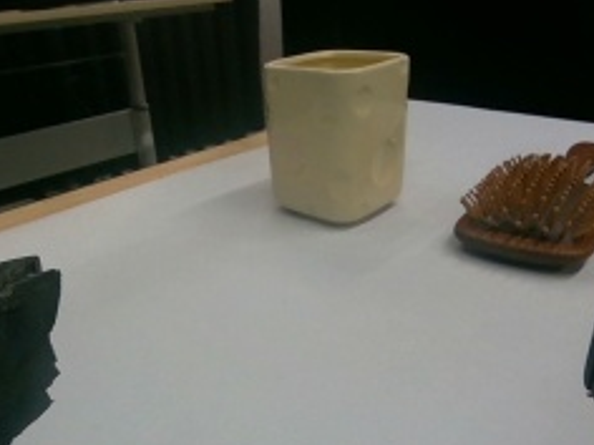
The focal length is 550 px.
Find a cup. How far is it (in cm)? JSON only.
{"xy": [336, 91], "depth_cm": 34.7}
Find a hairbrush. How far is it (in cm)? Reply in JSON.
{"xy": [539, 204], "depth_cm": 33.2}
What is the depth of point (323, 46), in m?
1.570
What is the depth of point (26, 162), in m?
1.713
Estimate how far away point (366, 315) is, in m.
0.295
